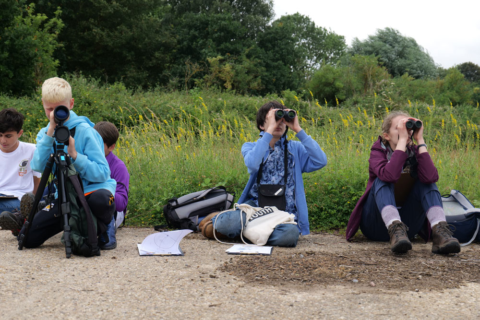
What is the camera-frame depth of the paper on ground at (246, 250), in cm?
362.9
